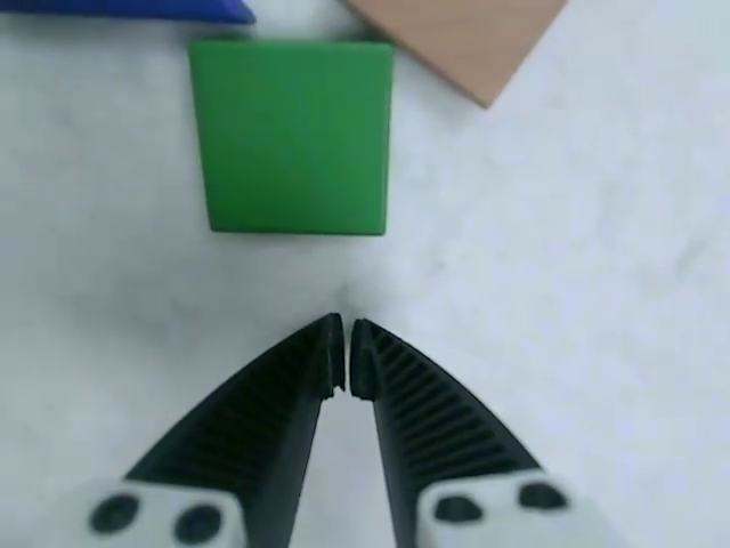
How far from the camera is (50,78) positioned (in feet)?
0.334

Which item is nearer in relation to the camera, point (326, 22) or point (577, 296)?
point (326, 22)

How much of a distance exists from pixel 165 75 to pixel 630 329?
11.6 centimetres

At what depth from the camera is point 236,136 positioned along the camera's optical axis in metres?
0.096

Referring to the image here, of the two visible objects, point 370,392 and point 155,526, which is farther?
point 370,392

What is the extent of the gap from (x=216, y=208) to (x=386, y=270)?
3.9 centimetres

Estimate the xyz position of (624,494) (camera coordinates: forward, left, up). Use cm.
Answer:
(14.1, -6.7, -6.0)

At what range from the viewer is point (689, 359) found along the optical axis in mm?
125

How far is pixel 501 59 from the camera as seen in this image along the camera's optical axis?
3.75 inches

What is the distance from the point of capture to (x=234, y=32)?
0.322 feet

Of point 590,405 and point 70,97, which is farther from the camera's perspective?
point 590,405

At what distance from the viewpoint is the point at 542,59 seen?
100mm

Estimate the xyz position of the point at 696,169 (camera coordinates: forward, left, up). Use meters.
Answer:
(0.108, -0.066, 0.022)

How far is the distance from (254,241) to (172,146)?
25 millimetres

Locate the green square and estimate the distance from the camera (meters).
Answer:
(294, 136), 0.095 meters

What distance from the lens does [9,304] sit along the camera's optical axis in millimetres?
121

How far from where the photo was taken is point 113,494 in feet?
0.236

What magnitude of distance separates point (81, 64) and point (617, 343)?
0.131 metres
